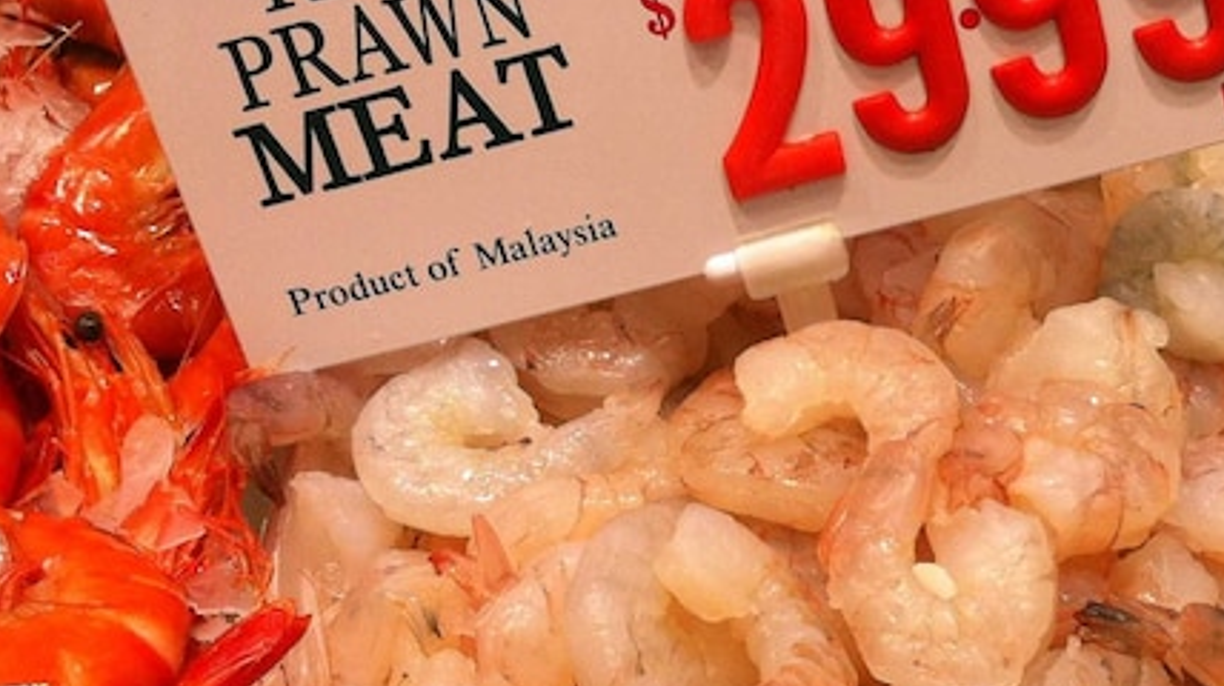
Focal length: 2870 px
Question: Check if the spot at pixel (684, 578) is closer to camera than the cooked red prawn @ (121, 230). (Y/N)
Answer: Y

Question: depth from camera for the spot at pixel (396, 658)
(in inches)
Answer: It's about 19.6 inches away.

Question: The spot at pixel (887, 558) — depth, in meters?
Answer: The depth is 0.456 meters.

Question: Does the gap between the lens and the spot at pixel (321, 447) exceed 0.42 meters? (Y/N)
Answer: Y

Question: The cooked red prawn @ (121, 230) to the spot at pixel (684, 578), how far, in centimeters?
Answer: Estimated: 16.9 centimeters.

